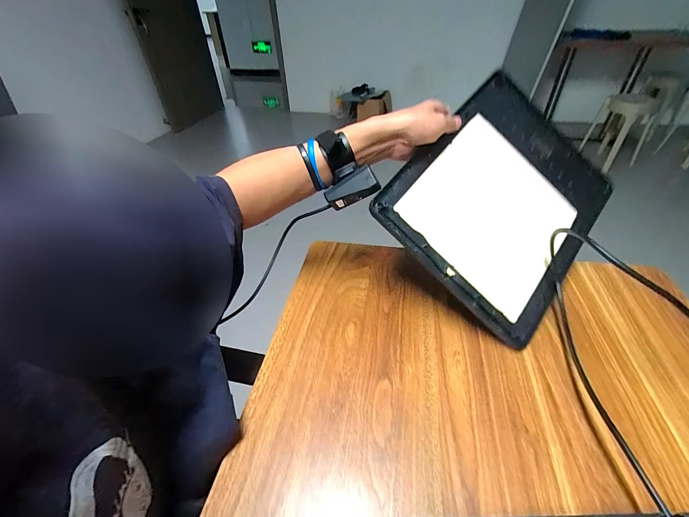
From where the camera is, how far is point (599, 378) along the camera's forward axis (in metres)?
0.382

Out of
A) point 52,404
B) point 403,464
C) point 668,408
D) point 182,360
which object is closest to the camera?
point 52,404

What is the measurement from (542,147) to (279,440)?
57.7cm

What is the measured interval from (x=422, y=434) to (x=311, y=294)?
0.255 metres

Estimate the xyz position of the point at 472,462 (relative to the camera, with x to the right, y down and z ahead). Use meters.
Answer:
(0.130, 0.207, 0.324)

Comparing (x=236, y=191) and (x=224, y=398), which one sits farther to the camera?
(x=236, y=191)

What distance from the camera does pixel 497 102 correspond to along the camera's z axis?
19.55 inches

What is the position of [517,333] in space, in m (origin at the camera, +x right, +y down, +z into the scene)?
(0.230, 0.100, 0.421)

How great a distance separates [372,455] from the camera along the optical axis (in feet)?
1.089

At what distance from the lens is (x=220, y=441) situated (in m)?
0.335

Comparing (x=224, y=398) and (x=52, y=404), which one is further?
(x=224, y=398)

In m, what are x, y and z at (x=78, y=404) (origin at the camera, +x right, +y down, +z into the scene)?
(-0.157, 0.086, 0.188)

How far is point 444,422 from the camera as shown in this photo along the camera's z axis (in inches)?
13.98

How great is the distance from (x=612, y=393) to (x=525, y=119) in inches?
16.19

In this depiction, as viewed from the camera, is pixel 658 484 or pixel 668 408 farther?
pixel 668 408

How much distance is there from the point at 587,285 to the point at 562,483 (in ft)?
1.028

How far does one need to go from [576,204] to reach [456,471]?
0.448 meters

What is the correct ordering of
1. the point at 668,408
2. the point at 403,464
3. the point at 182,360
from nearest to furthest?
the point at 182,360 < the point at 403,464 < the point at 668,408

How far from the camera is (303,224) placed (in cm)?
47.5

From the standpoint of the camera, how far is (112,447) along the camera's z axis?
20.8 cm

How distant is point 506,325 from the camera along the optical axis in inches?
16.57

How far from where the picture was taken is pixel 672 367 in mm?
396

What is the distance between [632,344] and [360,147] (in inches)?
17.59
